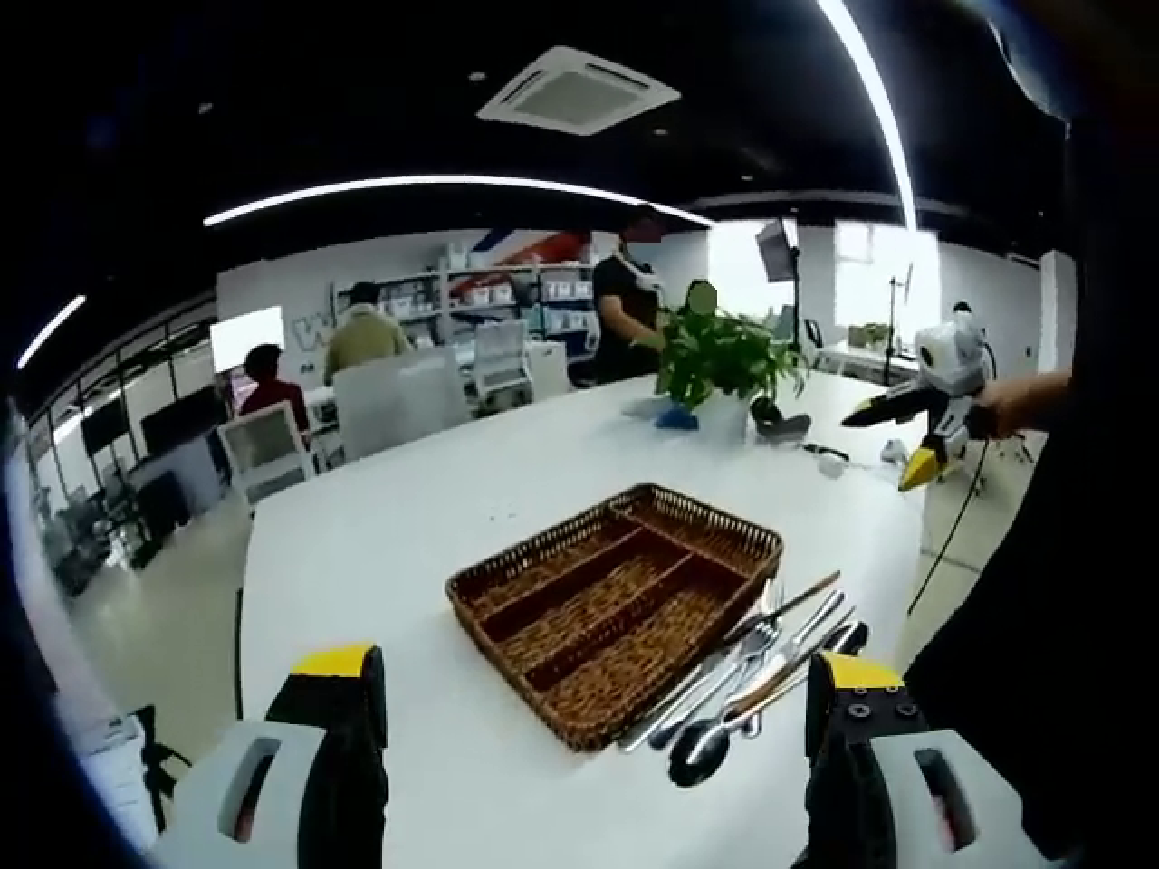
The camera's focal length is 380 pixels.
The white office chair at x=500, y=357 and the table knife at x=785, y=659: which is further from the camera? the white office chair
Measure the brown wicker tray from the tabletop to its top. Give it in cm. 4.9 centimeters
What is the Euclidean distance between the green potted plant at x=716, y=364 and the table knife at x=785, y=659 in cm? 64.2 centimeters
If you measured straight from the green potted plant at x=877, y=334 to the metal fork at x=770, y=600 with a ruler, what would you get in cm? 402.1 centimeters
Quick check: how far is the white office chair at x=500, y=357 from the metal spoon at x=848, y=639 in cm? 295.5 centimeters
